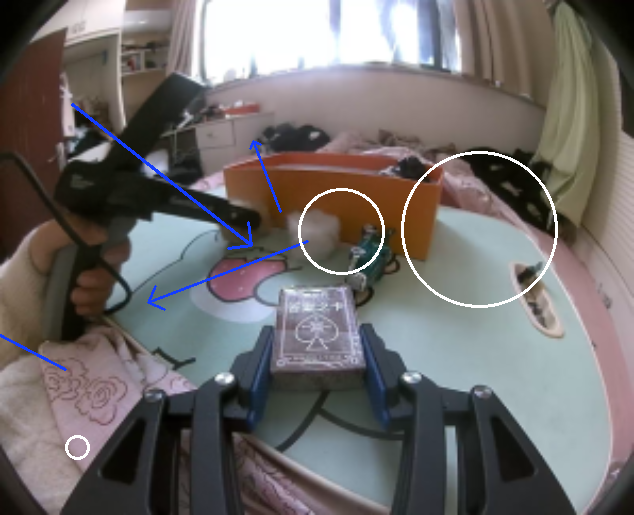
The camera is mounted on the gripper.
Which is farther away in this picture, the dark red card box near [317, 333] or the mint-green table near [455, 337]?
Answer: In this photo, of the dark red card box near [317, 333] and the mint-green table near [455, 337], the more distant one is the mint-green table.
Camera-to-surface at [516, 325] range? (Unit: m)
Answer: The distance between the lens and the surface at [516, 325] is 0.135 m.
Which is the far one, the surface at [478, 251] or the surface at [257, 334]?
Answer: From the camera's viewpoint, the farther of the surface at [478, 251] and the surface at [257, 334] is the surface at [478, 251].
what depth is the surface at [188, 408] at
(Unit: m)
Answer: From the viewpoint of this photo, the surface at [188, 408] is 0.062 m away.
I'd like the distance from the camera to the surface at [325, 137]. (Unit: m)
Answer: The surface at [325, 137] sits 1.172 m from the camera.
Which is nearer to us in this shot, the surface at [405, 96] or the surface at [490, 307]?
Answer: Of the surface at [490, 307] and the surface at [405, 96], the one nearer the lens is the surface at [490, 307].
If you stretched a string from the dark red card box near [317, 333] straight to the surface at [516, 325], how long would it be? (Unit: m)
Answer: The direct distance between the dark red card box near [317, 333] and the surface at [516, 325] works out to 0.152 m.
